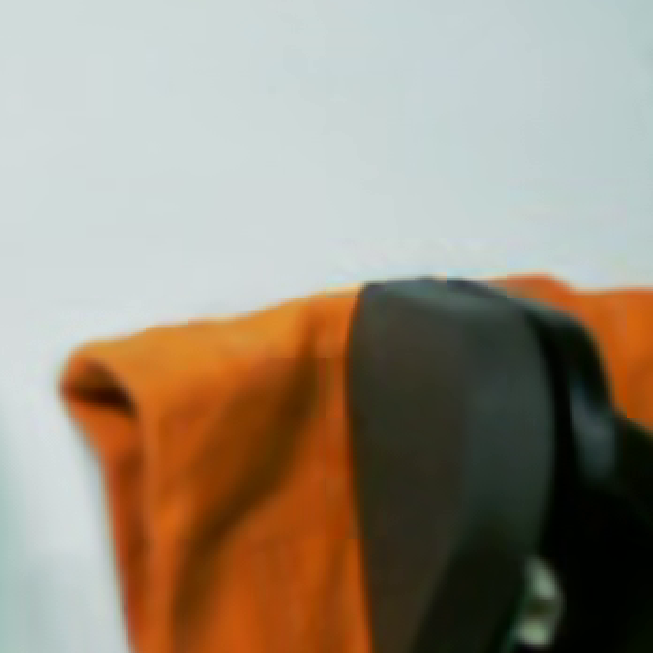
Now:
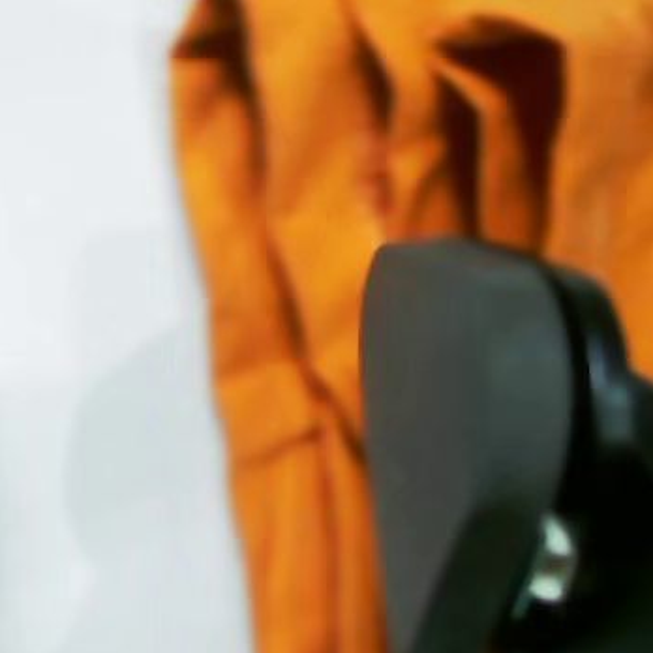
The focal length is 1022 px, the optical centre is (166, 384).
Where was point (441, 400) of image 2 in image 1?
on the gripper
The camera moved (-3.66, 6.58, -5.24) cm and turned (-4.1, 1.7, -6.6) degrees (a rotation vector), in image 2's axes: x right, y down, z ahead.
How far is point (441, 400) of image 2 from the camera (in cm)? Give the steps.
Same point in image 1: it moves with the camera, so can't triangulate
Estimated depth ~ 9.0 cm
